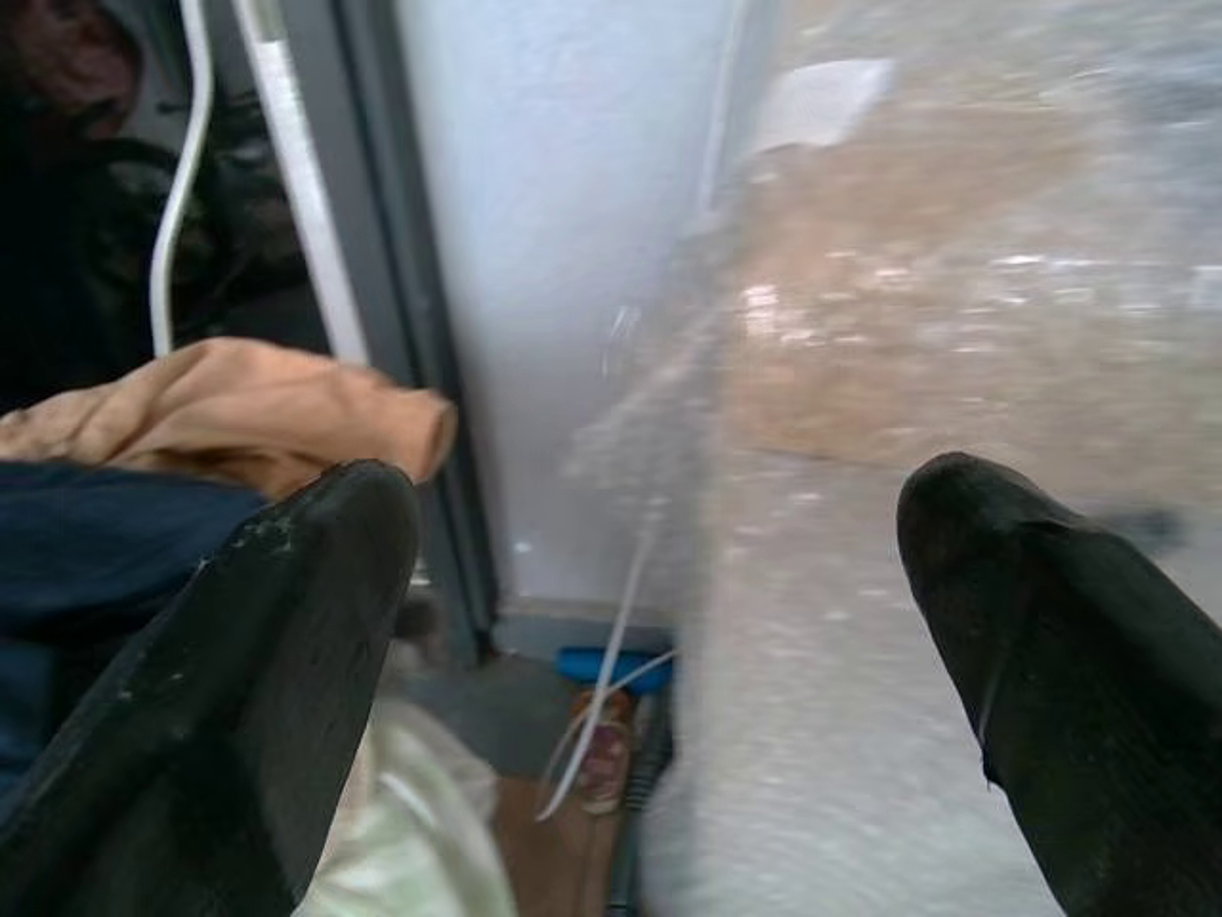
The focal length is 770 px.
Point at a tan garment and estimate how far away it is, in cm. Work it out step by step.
Position in the image: (231, 402)
Opposite edges: (72, 391), (450, 447)
Apparent span = sqrt((450 - 72)^2 + (447 - 391)^2) = 382 px
Actual span ≈ 18.1 cm
Depth = focal length * actual span / apparent span = 770 * 18.1 / 382 = 36.5 cm
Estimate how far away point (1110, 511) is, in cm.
17.0
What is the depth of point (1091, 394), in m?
0.16
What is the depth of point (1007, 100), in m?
0.17
